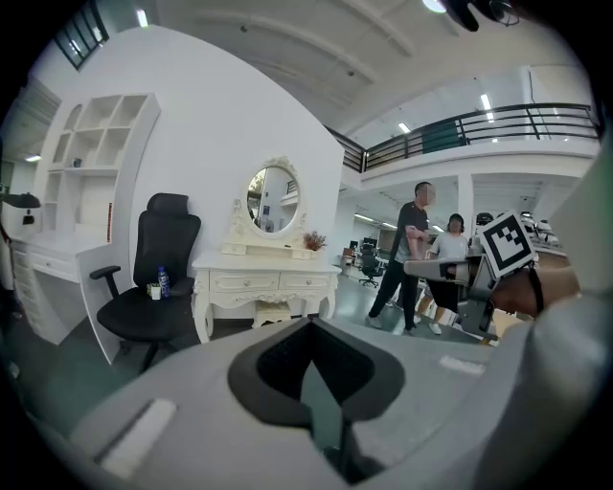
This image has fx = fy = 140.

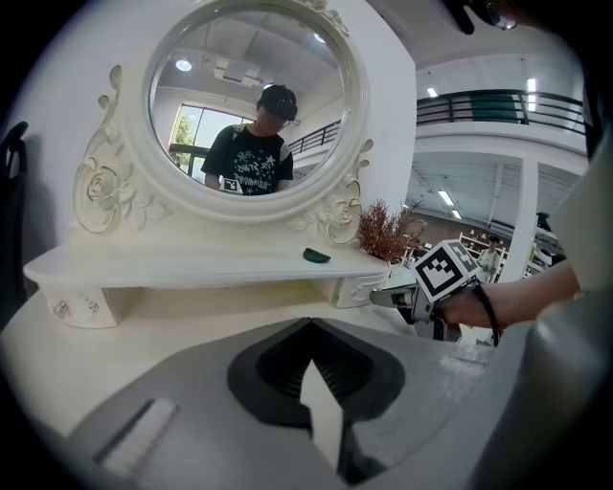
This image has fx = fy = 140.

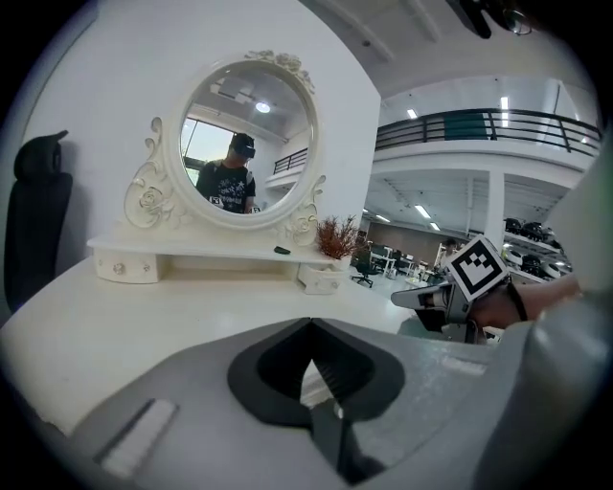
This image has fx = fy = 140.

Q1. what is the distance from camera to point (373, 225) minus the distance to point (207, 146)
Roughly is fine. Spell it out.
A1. four hundred sixty-five centimetres

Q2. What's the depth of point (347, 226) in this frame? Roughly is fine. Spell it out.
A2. fifty-five centimetres

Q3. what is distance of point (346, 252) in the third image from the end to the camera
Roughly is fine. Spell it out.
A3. four hundred eighty-eight centimetres

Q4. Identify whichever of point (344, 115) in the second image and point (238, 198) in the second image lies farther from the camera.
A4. point (344, 115) in the second image

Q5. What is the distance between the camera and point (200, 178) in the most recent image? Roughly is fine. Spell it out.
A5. thirty-four centimetres

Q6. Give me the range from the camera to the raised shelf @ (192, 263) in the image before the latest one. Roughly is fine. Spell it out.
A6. seventeen centimetres

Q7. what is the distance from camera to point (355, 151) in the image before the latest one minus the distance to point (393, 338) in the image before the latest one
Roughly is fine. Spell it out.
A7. twenty-four centimetres

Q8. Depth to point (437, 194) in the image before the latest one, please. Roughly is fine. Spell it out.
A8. three hundred one centimetres

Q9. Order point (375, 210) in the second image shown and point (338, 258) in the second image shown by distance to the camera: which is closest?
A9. point (338, 258) in the second image shown

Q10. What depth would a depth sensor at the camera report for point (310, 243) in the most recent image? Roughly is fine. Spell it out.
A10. sixty centimetres

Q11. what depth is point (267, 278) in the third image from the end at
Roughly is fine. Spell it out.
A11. eighty-two centimetres

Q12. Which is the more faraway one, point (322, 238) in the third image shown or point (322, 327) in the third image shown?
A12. point (322, 238) in the third image shown

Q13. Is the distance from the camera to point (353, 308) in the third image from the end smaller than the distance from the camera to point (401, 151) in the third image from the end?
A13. yes

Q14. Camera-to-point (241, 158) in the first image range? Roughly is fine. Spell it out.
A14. one hundred one centimetres

